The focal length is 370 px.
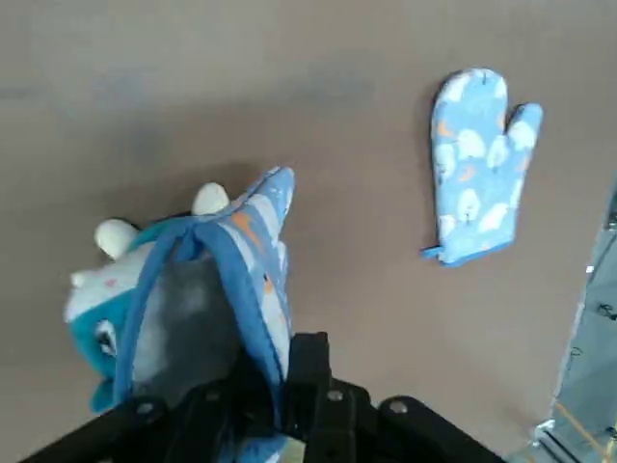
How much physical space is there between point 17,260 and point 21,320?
7.0 cm

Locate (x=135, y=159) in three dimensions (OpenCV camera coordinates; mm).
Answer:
(-174, -75, 366)

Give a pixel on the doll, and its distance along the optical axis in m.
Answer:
(101, 314), 0.254 m

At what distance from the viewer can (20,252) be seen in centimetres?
36.4

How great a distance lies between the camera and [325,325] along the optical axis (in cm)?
53.0

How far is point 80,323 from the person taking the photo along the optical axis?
0.260m

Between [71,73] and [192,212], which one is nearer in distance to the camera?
[71,73]

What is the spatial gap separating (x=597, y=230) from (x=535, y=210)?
0.556 ft

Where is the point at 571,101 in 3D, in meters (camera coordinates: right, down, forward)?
(0.366, -0.189, 0.520)

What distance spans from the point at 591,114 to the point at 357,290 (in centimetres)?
43.1

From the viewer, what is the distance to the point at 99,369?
264 millimetres

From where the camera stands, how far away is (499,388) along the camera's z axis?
74.4 centimetres

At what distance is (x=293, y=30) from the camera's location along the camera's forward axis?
368 mm

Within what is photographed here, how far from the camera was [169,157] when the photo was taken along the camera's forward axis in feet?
1.232

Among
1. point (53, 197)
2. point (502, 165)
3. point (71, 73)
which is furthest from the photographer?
point (502, 165)

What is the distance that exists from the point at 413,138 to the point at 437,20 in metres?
0.130

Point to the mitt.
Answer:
(262, 253)

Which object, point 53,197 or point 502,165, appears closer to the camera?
point 53,197

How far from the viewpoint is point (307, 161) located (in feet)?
1.399
